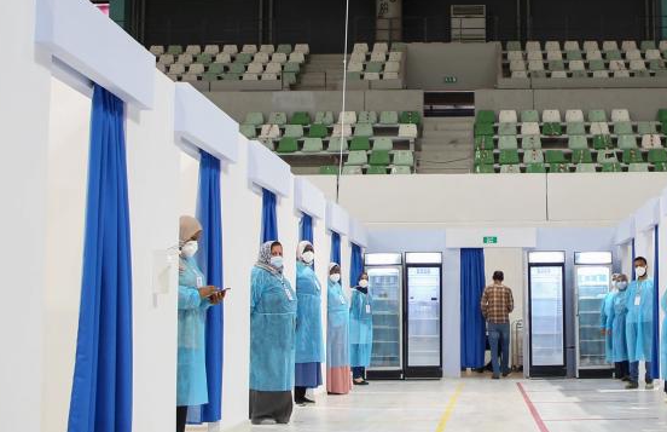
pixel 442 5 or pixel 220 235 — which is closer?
pixel 220 235

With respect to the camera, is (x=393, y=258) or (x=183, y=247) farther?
(x=393, y=258)

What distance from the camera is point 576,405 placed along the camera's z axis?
30.5 ft

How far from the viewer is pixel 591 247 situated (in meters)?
14.9

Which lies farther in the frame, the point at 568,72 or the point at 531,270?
the point at 568,72

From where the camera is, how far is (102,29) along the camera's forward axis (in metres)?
4.97

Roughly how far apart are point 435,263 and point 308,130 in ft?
16.4

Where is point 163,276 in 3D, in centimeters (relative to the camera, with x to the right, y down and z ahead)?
(-97, 36, 589)

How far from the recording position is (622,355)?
505 inches

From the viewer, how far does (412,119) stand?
63.5 ft

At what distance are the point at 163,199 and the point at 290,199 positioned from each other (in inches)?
138

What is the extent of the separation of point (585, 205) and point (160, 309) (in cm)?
1061

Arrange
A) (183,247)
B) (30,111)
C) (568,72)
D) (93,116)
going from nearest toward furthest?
(30,111) < (93,116) < (183,247) < (568,72)

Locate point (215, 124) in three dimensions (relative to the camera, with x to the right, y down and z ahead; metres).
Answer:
(-0.80, -0.63, 6.95)

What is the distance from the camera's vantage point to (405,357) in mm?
15014

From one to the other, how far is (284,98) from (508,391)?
10.2m

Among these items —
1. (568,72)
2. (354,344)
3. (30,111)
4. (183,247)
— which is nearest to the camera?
(30,111)

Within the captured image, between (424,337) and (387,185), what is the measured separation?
2.46m

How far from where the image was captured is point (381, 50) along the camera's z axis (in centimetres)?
2156

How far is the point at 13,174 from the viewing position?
4071 millimetres

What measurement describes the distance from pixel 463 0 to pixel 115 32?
18.7 m

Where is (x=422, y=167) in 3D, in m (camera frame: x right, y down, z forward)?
(1.63, -0.87, 17.69)

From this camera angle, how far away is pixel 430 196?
1546cm
